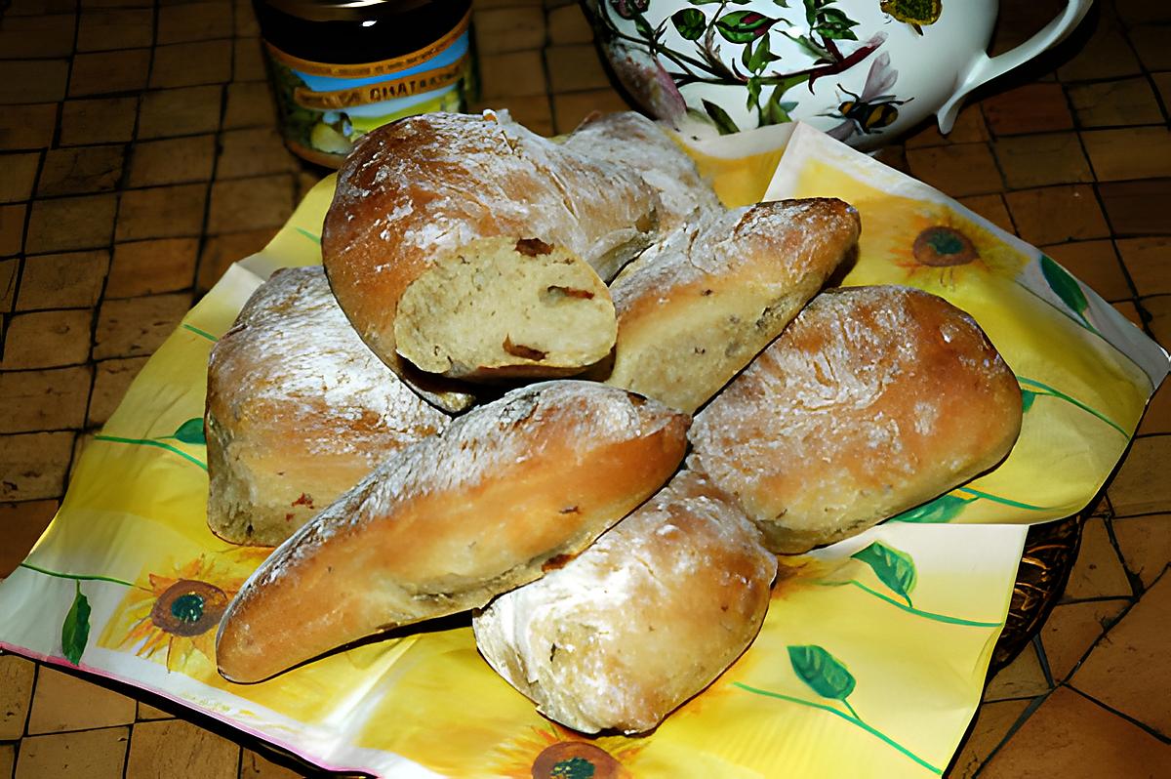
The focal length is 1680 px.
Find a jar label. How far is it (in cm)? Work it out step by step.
Pixel: (367, 93)
Endpoints: (282, 116), (469, 64)
Size in the image = sqrt((469 - 282)^2 + (116 - 64)^2) = 194 px
True size: about 7.8 cm
Distance from the camera = focal length * true size / size in the image = 1680 * 7.8 / 194 = 67.5 cm
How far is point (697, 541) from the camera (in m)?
0.523
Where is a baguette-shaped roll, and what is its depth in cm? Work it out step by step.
Pixel: (456, 521)
Endpoints: (217, 648), (669, 409)
Size in the image = sqrt((669 - 217)^2 + (648 - 409)^2) = 511 px
True size: about 15.5 cm
Distance from the camera = focal length * true size / size in the image = 1680 * 15.5 / 511 = 51.0 cm
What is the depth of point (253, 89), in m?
0.777
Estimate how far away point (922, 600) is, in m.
0.542
